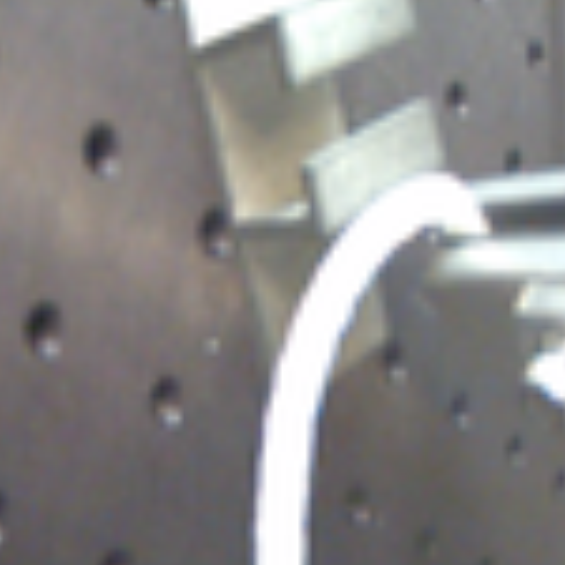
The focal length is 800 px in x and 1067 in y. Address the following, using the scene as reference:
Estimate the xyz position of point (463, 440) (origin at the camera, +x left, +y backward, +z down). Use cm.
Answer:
(-4.1, -17.7, 2.7)

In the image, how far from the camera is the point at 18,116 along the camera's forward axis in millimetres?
116

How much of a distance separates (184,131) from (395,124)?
36 millimetres

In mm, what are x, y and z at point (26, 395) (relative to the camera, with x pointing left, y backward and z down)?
(39, -118, 13)

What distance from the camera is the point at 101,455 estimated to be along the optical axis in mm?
125

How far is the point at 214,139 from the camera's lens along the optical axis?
0.442 feet

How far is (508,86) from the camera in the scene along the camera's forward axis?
185 mm

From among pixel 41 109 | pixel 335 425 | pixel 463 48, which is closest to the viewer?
pixel 41 109

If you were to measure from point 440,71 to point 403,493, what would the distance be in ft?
0.228

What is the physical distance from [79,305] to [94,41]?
0.032m

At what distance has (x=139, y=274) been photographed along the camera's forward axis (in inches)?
5.07

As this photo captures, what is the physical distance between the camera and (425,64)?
16.8 cm

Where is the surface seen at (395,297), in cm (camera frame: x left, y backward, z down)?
(-2.3, -16.3, 0.2)

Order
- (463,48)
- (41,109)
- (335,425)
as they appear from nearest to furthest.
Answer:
(41,109)
(335,425)
(463,48)

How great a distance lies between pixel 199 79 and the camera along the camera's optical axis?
0.437 feet

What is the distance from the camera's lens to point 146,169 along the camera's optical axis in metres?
0.129

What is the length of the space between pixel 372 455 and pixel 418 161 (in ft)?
0.172

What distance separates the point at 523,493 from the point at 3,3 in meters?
0.149

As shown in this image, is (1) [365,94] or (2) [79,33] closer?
(2) [79,33]

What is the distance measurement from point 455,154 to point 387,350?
0.121ft

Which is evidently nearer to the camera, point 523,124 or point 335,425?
point 335,425

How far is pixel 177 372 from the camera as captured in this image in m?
0.133

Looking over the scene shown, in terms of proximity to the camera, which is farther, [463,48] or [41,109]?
[463,48]
